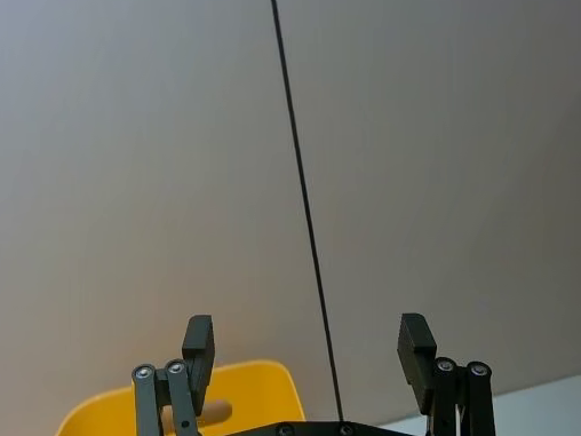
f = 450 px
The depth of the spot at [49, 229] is 36.7 centimeters.
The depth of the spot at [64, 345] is 39.4 centimeters.
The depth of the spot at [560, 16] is 38.6 centimeters.
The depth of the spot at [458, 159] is 40.6 centimeters.
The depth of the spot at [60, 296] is 38.2 centimeters.
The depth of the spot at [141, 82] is 35.0 centimeters.
